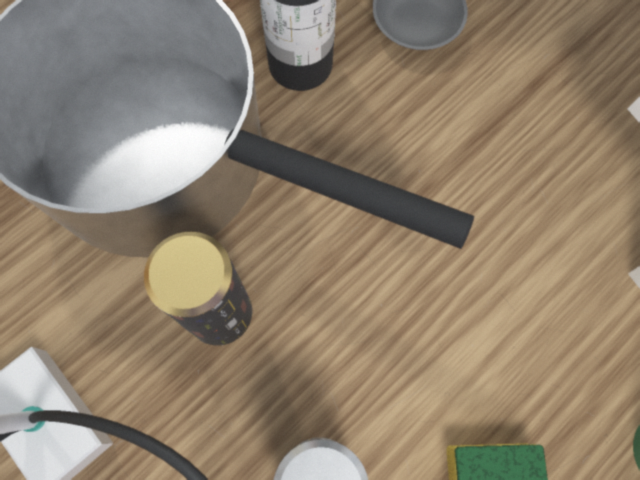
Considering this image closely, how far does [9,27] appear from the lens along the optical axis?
1.460ft

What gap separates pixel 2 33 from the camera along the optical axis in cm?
44.2

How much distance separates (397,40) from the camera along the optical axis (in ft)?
1.785

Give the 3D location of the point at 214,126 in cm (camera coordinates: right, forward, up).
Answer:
(-9.4, 53.4, 10.1)

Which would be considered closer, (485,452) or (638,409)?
(485,452)

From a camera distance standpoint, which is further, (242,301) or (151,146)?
(151,146)

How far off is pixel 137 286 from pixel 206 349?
0.078 meters

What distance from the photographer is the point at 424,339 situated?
0.483m

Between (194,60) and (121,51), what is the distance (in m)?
0.064

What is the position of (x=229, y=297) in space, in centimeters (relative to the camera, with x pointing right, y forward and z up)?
(-5.6, 37.4, -3.6)

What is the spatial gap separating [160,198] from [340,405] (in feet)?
0.687

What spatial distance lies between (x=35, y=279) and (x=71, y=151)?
0.378 ft

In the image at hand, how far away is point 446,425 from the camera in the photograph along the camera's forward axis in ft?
1.518

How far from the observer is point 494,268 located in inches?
19.72

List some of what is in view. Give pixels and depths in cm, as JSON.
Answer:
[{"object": "pot", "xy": [156, 126], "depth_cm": 53.4}, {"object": "can", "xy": [198, 287], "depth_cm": 35.7}]

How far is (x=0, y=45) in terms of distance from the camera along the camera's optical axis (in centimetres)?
44.5

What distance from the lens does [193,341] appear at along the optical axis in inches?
18.92

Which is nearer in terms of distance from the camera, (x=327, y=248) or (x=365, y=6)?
(x=327, y=248)
